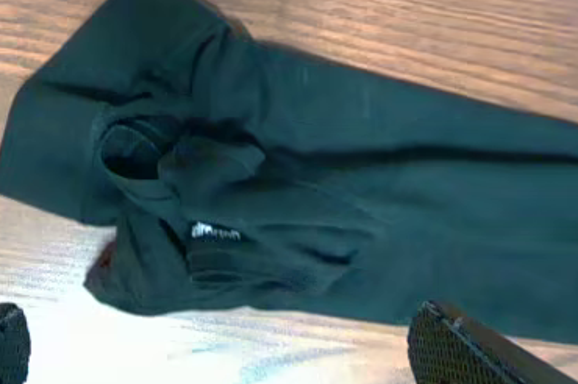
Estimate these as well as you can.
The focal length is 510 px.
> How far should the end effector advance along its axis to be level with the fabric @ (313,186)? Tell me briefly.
About 10.0 in.
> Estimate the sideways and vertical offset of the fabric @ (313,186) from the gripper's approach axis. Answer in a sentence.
Move the gripper 2.7 in to the right and 4.7 in down.
